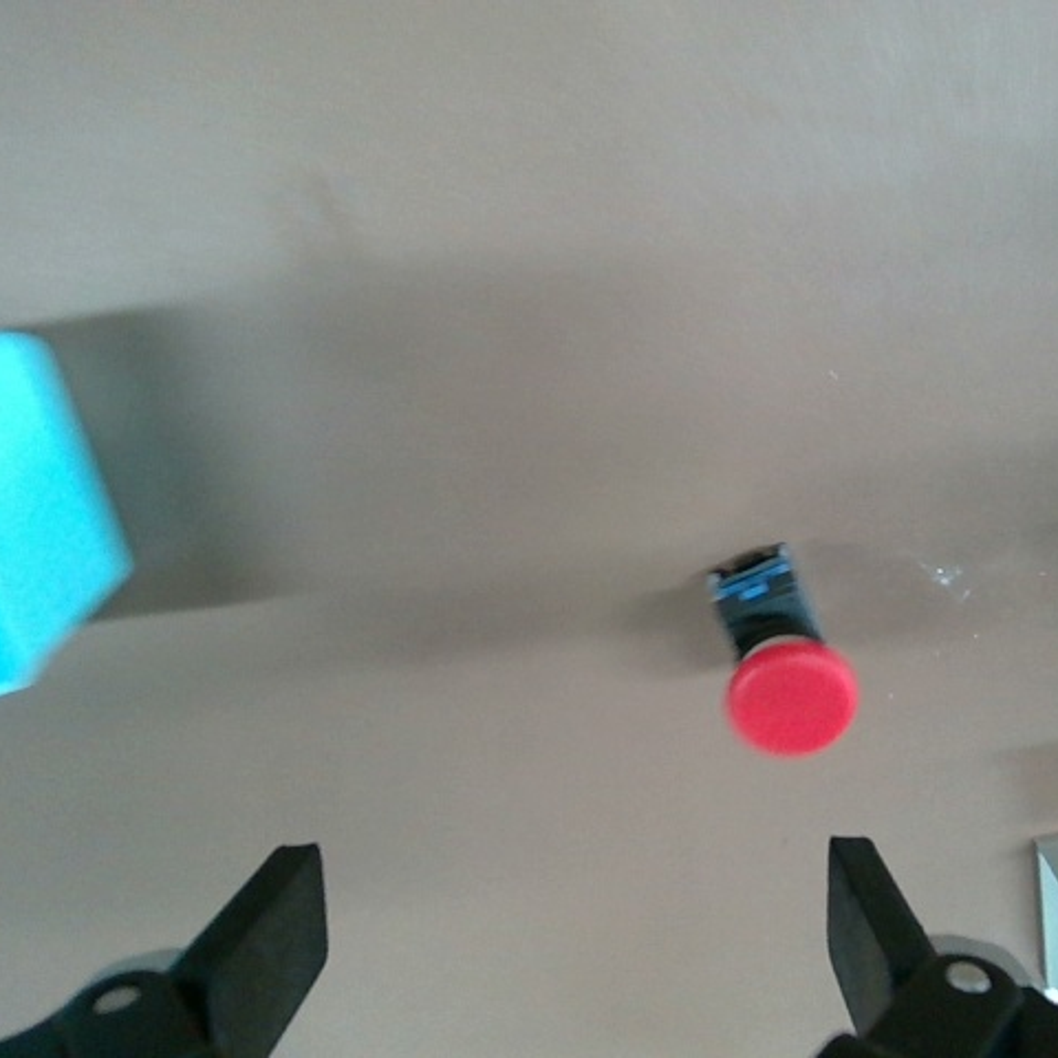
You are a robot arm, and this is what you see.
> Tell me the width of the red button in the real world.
4 centimetres
